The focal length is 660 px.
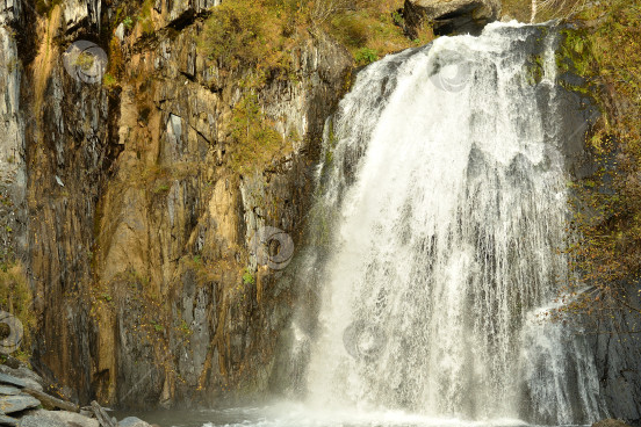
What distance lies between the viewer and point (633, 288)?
15.7 meters

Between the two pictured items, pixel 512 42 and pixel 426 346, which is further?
pixel 512 42

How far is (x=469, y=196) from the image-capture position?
18.8 m

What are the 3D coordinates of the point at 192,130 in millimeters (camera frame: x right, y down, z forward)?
(-3973, -2582, 20515)

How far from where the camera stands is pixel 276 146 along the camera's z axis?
20926 mm

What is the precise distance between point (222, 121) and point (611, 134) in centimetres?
1157

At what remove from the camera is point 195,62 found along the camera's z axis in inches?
826

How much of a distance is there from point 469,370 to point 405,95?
9196mm

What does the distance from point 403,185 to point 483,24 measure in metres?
9.54

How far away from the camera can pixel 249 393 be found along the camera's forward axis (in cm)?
1879

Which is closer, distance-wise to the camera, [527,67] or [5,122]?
[5,122]

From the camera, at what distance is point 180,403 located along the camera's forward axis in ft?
60.4

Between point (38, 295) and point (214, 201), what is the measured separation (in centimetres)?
550

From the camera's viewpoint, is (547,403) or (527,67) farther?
(527,67)

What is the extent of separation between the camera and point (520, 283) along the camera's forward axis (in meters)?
17.2

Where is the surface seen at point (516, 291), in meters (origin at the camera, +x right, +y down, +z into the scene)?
(5.06, 2.02, 17.12)

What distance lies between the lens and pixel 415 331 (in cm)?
1763

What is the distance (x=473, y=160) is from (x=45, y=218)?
12.0 metres

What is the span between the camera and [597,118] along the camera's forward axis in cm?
1895

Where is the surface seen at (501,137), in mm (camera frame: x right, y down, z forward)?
(5466, -2303, 19795)

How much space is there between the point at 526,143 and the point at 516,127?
0.74 m
